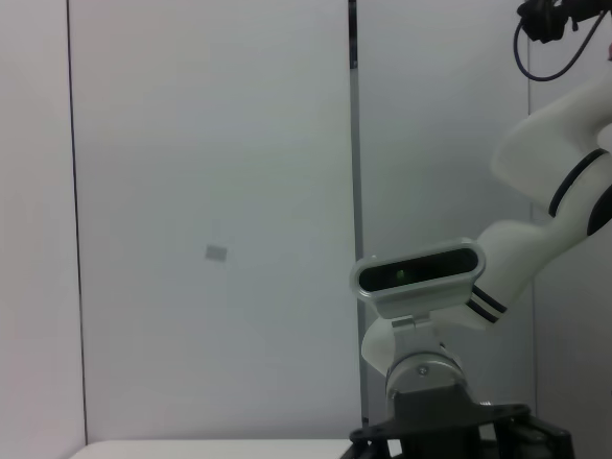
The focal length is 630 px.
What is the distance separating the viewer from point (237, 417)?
0.860 m

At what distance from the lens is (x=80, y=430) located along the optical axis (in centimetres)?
84.0

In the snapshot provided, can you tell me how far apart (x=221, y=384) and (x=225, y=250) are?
18.1 cm

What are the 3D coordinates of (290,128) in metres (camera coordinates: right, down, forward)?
(-0.020, -0.135, 0.852)

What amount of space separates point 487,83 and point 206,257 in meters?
0.451

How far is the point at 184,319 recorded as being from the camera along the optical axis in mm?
855

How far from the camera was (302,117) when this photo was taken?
853mm

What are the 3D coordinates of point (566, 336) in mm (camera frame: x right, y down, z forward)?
(371, 153, 915)

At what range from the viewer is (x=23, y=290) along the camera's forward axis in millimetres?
717

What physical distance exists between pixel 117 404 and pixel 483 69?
0.673 meters

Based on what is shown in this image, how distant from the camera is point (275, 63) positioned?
2.784 feet

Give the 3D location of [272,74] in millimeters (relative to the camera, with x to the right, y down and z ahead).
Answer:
(-45, -206, 849)

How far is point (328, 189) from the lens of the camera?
2.812ft

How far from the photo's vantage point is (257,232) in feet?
2.803

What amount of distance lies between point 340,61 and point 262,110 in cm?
12.3

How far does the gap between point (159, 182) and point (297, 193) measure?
184 millimetres

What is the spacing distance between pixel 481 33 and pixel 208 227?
17.98 inches

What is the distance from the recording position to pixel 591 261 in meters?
0.910
